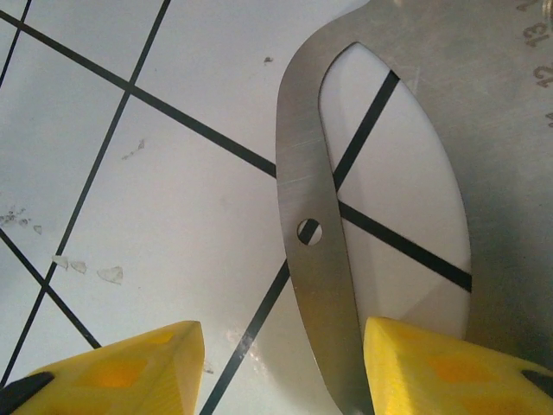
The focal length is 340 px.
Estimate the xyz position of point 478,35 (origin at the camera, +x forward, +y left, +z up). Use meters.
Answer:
(0.087, -0.052, 0.045)

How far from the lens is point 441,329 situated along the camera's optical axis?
87mm

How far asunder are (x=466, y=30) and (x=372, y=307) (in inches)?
3.06

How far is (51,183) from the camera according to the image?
0.16m

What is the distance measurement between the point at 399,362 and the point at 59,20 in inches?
8.23

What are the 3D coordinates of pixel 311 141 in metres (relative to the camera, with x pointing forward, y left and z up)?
(0.106, -0.011, 0.022)

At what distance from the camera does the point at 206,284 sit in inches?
4.69

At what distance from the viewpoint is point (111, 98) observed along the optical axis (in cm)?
14.8

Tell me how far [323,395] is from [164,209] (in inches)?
3.32

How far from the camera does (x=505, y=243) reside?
81 mm

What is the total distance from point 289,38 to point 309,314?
88mm

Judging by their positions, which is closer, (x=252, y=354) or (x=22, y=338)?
(x=252, y=354)

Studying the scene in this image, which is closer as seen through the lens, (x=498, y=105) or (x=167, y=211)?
(x=498, y=105)

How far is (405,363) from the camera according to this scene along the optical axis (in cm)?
6.7

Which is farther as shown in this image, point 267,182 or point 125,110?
point 125,110

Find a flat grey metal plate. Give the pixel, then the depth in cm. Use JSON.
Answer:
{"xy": [304, 186], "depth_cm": 10.6}

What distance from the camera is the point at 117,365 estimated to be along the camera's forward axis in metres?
0.07

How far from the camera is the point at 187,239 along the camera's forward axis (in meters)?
0.12
